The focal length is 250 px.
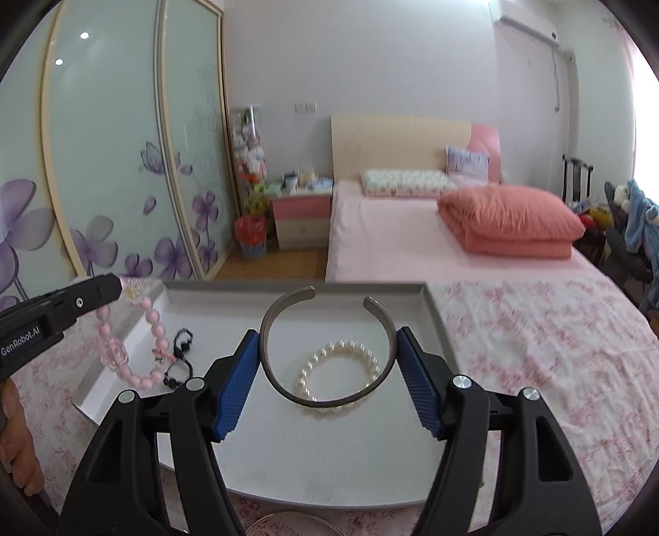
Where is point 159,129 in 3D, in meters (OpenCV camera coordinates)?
(-0.974, -0.794, 1.054)

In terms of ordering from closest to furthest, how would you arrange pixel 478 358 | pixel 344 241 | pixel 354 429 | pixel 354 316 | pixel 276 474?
pixel 276 474 < pixel 354 429 < pixel 478 358 < pixel 354 316 < pixel 344 241

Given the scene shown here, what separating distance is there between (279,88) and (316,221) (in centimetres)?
118.7

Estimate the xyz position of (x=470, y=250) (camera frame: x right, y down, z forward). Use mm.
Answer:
(620, -74, 992)

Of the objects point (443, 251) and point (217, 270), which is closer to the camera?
point (443, 251)

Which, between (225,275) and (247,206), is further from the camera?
(247,206)

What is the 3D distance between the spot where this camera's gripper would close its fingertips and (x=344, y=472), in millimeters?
102

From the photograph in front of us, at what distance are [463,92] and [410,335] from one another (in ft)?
7.892

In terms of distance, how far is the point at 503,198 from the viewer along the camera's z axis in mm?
913

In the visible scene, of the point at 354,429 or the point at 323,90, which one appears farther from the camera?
the point at 323,90

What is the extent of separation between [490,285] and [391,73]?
206.7cm

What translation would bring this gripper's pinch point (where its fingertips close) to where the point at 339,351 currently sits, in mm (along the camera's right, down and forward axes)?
(9, 40, 97)

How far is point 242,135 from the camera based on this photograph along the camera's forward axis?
170.9 centimetres

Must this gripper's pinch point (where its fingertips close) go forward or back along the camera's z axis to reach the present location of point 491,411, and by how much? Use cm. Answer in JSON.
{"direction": "back", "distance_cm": 6.9}

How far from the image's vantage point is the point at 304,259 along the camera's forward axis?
1892 millimetres

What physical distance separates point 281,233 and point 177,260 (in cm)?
85.6

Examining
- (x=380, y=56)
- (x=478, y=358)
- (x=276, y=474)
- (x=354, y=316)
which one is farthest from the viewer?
(x=380, y=56)

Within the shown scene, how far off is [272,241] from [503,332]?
2026 millimetres

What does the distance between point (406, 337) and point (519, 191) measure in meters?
1.305

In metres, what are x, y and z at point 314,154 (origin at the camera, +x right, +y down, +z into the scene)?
(-0.118, -0.946, 1.987)

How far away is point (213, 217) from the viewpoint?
177.2 cm

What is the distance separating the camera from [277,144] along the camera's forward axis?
6.388ft

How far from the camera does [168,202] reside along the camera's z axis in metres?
1.247

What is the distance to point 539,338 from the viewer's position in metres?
0.205

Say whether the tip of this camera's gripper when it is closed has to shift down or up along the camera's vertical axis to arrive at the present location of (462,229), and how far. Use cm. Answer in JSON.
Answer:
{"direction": "up", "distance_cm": 21.8}

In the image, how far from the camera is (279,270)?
5.875 ft

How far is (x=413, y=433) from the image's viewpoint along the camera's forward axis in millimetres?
151
